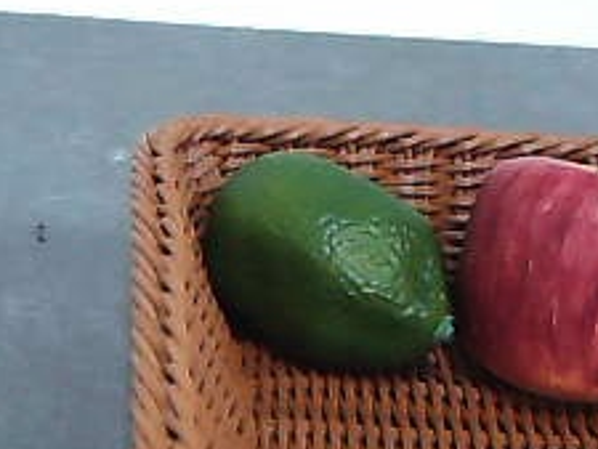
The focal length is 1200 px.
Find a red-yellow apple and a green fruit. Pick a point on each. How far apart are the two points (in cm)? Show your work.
Red-yellow apple: pixel (586, 274), depth ≈ 32.9 cm
Green fruit: pixel (325, 267), depth ≈ 34.8 cm
Offset in the image plane ≈ 6.9 cm
Depth offset = 34.8 - 32.9 = 1.9 cm
Straight-line distance = √(offset in the image plane² + depth offset²) = √(6.9² + 1.9²) = 7.2 cm
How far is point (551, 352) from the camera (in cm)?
34.0
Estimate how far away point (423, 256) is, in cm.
35.4
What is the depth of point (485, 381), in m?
0.376
